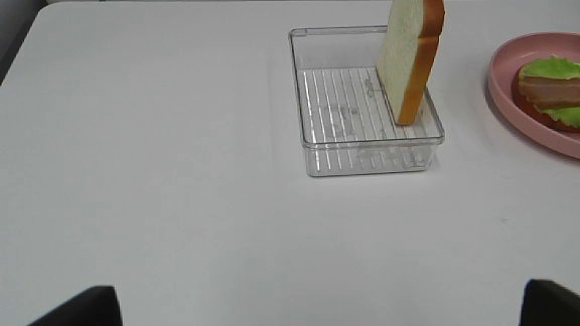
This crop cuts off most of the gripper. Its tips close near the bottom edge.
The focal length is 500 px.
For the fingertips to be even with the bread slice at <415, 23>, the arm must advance 15.2 in.
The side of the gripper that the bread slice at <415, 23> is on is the right.
